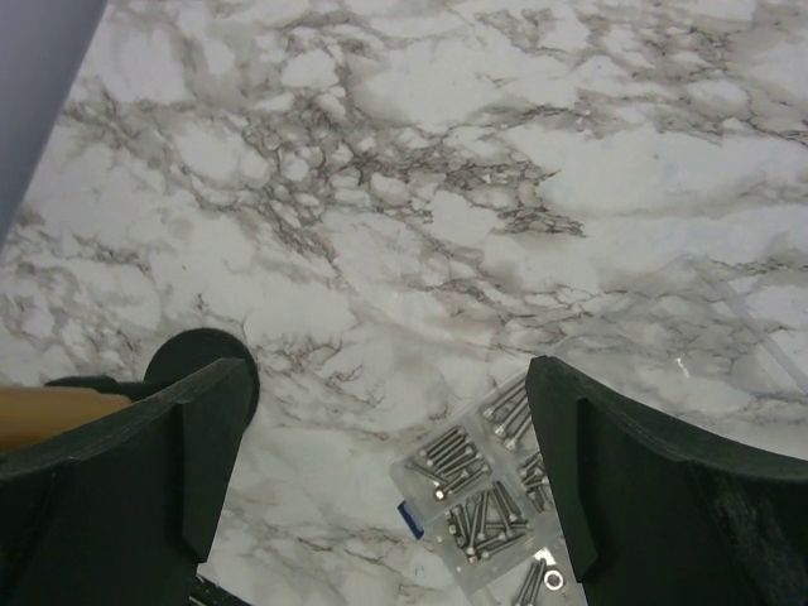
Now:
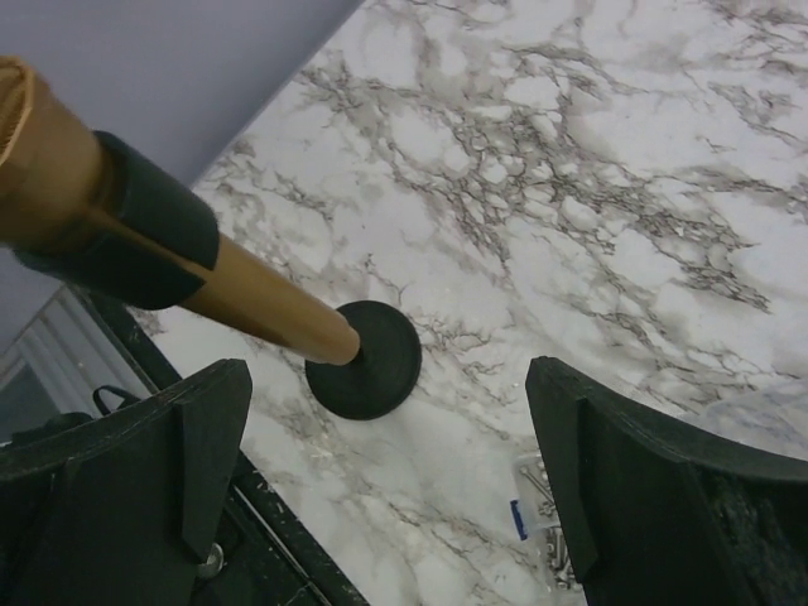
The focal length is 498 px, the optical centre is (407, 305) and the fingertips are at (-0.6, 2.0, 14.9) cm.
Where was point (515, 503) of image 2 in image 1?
[403, 504]
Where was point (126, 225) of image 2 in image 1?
out of view
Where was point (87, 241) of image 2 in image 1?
out of view
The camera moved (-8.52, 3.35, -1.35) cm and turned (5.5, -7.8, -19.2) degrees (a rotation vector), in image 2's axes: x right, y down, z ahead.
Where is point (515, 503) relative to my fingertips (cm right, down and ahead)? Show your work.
In image 1: (403, 504)
Lens distortion: small
Without the rotation = (403, 504) rotated by (-5.5, 7.8, 19.2) degrees = (395, 559)
Parallax in x = 395 − 515 = -120 px
Pixels from centre = 395 − 407 = -12 px
Depth = (focal length × move right − pixels from centre × move ahead) ÷ parallax = (498 × (-8.52) − (-12) × (-1.35)) ÷ (-120) = (-4242.96 − 16.2) ÷ (-120) = -4259.16 ÷ (-120) = 35.5 cm
Right of the camera = (x − centre x) × depth ÷ focal length = (515 − 407) × 35.5 ÷ 498 = 7.7 cm
Down from the camera = (y − centre y) × depth ÷ focal length = (503 − 305) × 35.5 ÷ 498 = 14.1 cm
From the fingertips = (right, down, depth) − fingertips = (7.7, 14.1, 35.5) − (-0.6, 2.0, 14.9) = (8.3, 12.1, 20.6) cm
Would closing now pinch that exact spot? no
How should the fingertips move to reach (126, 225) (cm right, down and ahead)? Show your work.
In image 1: out of view, so can't triangulate
Estimated depth ≈ 14.2 cm
Right of the camera = (x − centre x) × depth ÷ focal length = (126 − 407) × 14.2 ÷ 498 = -8.0 cm
Down from the camera = (y − centre y) × depth ÷ focal length = (225 − 305) × 14.2 ÷ 498 = -2.3 cm
From the fingertips = (right, down, depth) − fingertips = (-8.0, -2.3, 14.2) − (-0.6, 2.0, 14.9) = (-7.4, -4.3, -0.7) cm
Would closing now pinch that exact spot? no
